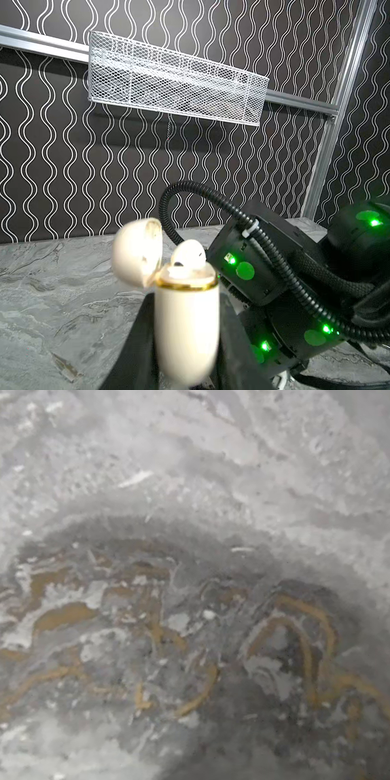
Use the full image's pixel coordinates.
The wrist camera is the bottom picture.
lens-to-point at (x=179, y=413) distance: 10.5 centimeters
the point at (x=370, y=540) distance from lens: 9.6 centimeters
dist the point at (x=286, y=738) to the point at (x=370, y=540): 4.4 centimeters
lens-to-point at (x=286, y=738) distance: 9.7 centimeters
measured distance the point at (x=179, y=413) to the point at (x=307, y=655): 5.8 centimeters
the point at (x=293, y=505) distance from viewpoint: 10.0 centimeters
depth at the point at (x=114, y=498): 10.6 centimeters
